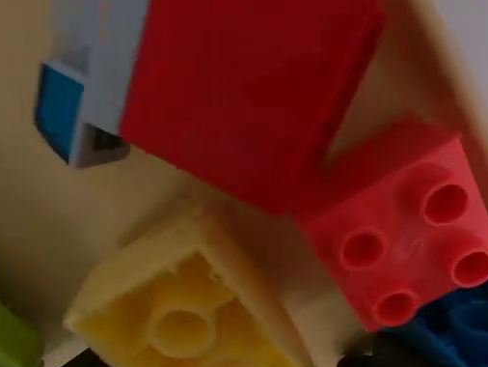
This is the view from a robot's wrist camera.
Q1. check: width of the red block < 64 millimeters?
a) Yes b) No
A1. a

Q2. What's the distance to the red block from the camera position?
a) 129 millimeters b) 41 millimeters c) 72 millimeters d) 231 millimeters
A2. c

